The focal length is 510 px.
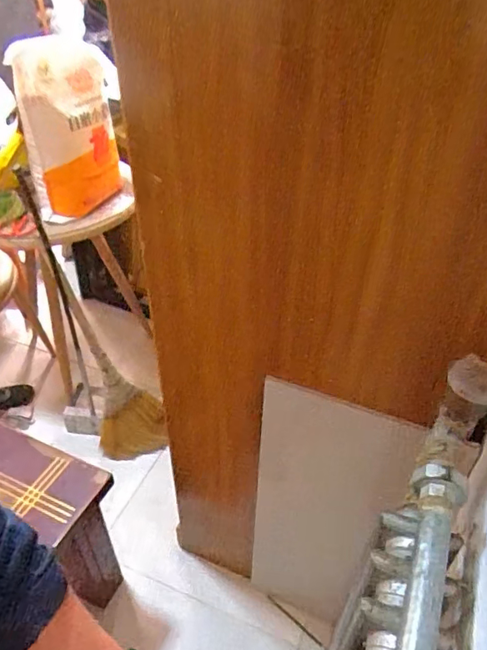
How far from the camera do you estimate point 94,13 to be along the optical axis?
63.62 inches

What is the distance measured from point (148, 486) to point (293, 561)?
45.9 centimetres

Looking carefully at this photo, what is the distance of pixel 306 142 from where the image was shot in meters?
0.547

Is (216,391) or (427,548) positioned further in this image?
(216,391)

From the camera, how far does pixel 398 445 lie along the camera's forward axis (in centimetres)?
119.6

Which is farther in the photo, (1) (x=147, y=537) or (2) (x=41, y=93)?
(1) (x=147, y=537)

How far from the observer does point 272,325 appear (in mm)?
968

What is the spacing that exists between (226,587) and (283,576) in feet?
0.628

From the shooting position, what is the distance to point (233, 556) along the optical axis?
128.1 cm

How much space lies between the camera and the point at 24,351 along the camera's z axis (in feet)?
5.964

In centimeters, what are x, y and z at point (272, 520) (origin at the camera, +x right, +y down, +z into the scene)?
(7.9, 53.5, 137.7)

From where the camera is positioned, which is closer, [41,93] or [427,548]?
[427,548]

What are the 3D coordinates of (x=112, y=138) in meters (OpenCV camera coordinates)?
(-0.326, -0.462, 1.270)

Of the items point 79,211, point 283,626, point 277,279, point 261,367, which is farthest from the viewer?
point 79,211

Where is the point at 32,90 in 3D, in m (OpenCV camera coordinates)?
(-0.446, -0.496, 1.086)

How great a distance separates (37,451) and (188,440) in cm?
37.1

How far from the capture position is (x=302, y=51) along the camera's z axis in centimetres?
34.5

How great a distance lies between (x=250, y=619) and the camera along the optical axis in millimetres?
1196

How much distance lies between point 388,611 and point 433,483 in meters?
0.139

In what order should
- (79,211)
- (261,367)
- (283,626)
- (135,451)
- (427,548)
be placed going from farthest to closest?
(135,451), (79,211), (283,626), (261,367), (427,548)

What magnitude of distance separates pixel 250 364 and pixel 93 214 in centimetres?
59.2

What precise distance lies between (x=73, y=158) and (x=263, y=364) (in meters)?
0.664

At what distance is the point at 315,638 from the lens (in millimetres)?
1160
